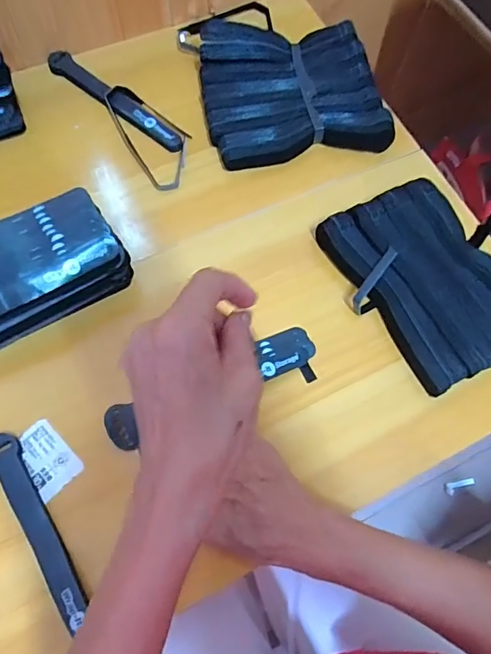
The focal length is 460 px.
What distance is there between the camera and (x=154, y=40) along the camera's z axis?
57.2 cm

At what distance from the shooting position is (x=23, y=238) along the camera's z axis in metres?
0.391

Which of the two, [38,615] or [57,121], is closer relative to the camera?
[38,615]

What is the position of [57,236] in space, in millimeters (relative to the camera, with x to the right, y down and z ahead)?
(-161, -77, 393)

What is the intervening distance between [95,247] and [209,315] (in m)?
0.211

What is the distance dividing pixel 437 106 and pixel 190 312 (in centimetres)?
80.7

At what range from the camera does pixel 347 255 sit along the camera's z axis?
45.1 centimetres

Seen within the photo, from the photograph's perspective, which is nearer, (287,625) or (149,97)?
(287,625)

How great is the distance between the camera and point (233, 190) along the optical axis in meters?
0.523

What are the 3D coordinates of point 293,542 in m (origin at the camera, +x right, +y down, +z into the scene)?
(0.036, 0.161, 0.342)

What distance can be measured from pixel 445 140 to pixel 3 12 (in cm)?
70.1

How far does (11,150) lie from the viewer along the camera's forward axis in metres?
0.508

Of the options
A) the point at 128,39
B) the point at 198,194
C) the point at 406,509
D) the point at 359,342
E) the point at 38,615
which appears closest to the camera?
the point at 38,615

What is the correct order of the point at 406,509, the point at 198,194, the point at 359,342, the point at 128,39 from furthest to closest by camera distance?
the point at 406,509 > the point at 128,39 > the point at 198,194 > the point at 359,342

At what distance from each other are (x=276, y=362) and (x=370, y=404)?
0.316 feet

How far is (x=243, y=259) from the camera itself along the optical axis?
466 mm

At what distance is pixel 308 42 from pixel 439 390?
1.421ft

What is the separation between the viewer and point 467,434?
422mm

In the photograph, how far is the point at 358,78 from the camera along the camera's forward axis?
21.06 inches

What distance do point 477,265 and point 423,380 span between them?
0.436 feet

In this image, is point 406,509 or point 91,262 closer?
point 91,262

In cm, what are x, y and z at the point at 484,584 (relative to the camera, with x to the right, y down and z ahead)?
(16.2, 17.5, 31.2)

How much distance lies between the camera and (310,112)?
1.674ft
